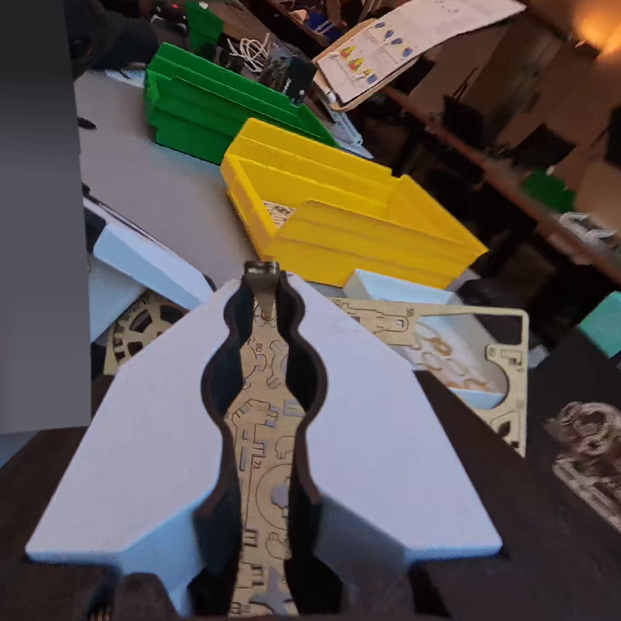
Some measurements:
The surface at column 367, row 274 — depth? I need it in mm. 585 millimeters
What depth does the camera see the surface at column 197, row 79 at? I need it in mm. 842 millimeters
Where along the depth axis is the surface at column 360, row 174, counting from the camera? I need it in mm. 725 millimeters
How far away does the surface at column 335, row 130 sit from the point where this was shot? I need it in mm. 1362 millimeters
